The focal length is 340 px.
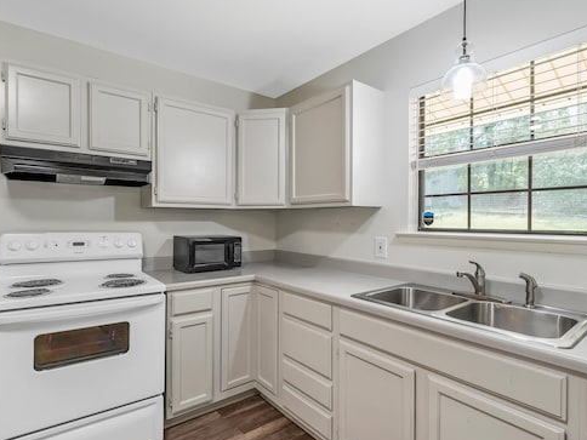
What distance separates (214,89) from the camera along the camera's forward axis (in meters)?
2.84

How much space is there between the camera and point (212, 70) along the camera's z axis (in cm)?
268

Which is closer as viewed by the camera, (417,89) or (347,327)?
(347,327)

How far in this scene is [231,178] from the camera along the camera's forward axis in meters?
2.61

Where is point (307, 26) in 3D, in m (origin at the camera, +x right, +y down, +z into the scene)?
(0.08, -1.18, 2.09)

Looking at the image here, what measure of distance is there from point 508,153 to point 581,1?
0.65m

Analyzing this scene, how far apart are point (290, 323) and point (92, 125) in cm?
170

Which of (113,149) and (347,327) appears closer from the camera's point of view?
(347,327)

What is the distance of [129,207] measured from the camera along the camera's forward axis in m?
2.41

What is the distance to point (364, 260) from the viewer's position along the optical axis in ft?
7.74

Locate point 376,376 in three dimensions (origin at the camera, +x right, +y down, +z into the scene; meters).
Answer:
(0.38, 0.72, 1.54)

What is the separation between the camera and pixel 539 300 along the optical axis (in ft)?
5.16

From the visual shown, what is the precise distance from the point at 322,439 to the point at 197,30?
100 inches

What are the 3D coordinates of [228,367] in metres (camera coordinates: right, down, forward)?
(-0.44, 1.00, 2.22)

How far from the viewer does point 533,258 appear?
161 centimetres

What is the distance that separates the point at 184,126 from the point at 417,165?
159 cm

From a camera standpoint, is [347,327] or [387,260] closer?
[347,327]

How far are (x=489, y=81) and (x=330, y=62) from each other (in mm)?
1136

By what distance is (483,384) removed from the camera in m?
1.18

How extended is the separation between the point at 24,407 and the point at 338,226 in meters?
2.07

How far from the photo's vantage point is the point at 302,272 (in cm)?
248
